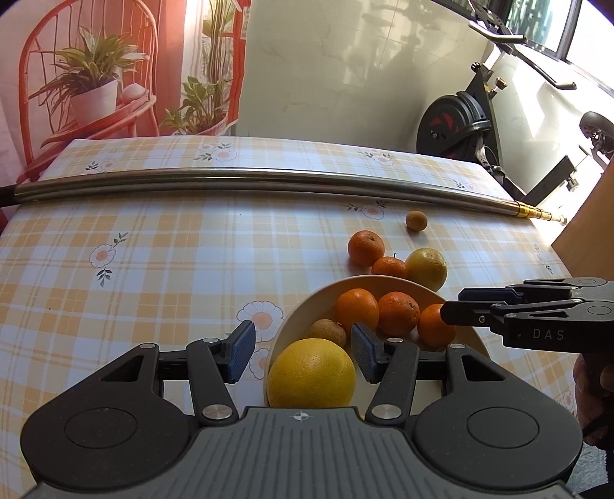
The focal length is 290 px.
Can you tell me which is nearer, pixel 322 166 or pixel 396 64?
pixel 322 166

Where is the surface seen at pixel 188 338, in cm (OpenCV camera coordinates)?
(-9.1, 6.3, 21.1)

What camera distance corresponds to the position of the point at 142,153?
0.374 metres

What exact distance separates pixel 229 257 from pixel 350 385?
17.4cm

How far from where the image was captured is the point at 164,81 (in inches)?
25.80

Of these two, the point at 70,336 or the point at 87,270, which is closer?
the point at 70,336

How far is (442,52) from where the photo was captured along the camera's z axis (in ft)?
3.608

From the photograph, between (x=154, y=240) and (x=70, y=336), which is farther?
(x=154, y=240)

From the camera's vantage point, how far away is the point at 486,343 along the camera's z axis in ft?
0.821

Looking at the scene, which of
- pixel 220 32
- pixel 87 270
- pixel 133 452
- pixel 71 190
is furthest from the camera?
pixel 220 32

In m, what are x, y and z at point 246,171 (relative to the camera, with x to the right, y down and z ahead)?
(-0.066, -0.105, 0.327)

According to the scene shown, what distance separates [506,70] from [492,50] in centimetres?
28.4

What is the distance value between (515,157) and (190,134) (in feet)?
4.624

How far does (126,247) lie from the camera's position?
0.840 feet

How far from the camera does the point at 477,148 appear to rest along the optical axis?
0.989 metres

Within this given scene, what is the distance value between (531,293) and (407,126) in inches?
61.19

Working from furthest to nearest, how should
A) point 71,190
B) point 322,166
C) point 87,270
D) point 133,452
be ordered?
point 322,166, point 71,190, point 87,270, point 133,452

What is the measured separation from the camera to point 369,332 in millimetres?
123

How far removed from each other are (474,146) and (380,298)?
44.27 inches

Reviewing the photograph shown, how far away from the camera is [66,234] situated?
9.77 inches

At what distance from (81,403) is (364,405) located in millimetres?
192

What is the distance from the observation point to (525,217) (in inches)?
17.81

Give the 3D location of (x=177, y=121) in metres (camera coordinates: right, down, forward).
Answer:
(-0.410, -0.457, 0.806)
